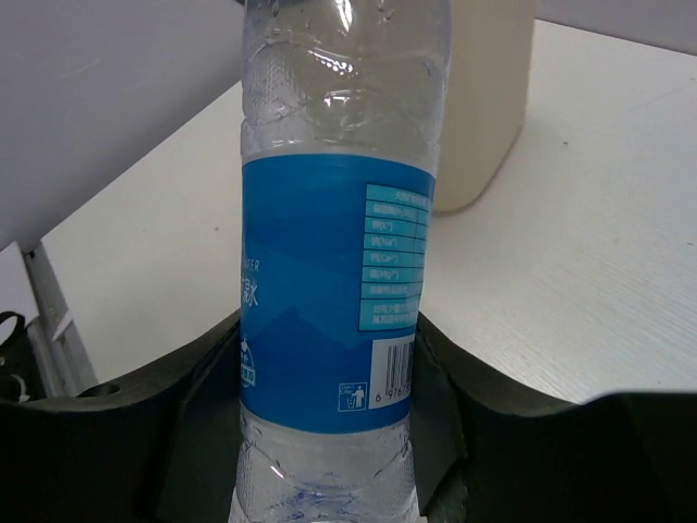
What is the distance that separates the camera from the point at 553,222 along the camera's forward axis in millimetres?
395

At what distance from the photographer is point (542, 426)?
0.043 metres

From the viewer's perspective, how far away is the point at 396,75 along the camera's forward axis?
0.352 ft

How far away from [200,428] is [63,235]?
678 mm

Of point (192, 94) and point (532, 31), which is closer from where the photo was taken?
point (532, 31)

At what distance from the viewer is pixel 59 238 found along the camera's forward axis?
636mm

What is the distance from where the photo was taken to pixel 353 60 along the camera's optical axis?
10.4 cm

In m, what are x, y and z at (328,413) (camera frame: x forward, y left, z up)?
(0.102, 0.005, -0.035)

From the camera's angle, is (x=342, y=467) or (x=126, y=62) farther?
(x=126, y=62)

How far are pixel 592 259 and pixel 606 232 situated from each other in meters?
0.031

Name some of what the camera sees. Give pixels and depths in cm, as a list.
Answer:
- bottle (332, 274): 10.0 cm

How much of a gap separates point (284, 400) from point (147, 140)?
2.365 ft

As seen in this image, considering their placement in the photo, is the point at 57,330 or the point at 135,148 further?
the point at 135,148

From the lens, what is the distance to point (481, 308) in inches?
14.70

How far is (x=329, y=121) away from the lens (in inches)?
4.01

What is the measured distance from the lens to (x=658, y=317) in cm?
32.6

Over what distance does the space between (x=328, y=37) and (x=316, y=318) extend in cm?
6.8

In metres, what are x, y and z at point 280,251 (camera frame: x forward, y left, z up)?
(0.101, 0.016, 0.004)
